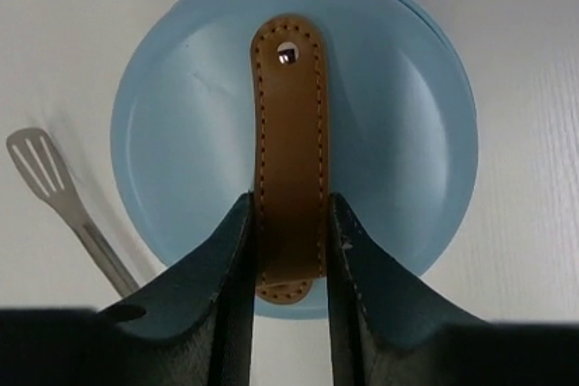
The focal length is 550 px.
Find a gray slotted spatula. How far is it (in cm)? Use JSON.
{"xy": [35, 156], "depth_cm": 43.3}
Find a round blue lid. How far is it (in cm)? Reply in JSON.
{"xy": [404, 118], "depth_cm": 15.2}
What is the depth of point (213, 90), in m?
0.15
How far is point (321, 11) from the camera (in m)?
0.14
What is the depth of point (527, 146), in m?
0.34
